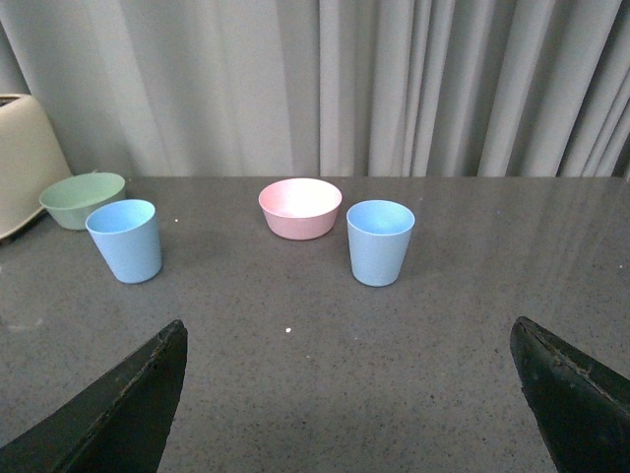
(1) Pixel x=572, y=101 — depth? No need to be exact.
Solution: It's roughly 63 cm from the lens.
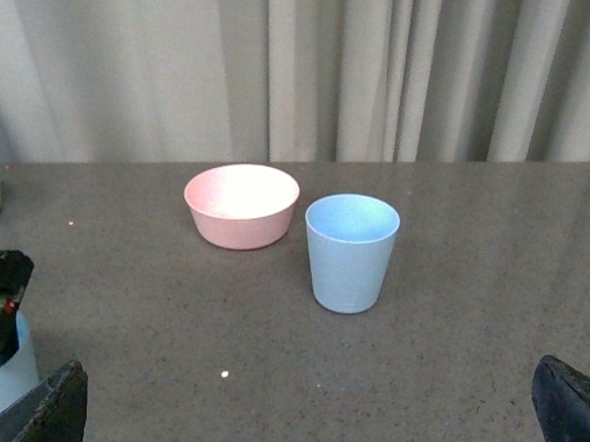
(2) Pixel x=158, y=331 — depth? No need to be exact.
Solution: It's roughly 44 cm from the lens.
